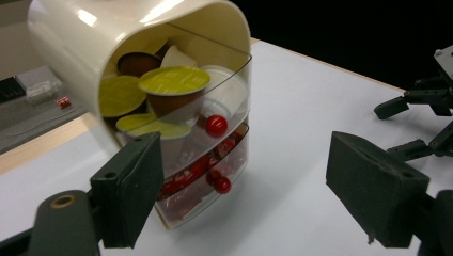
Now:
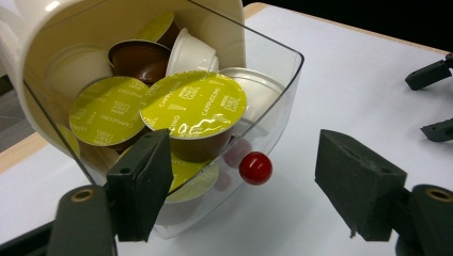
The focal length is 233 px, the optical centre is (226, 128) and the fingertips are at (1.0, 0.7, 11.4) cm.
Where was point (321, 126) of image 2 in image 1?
[304, 143]
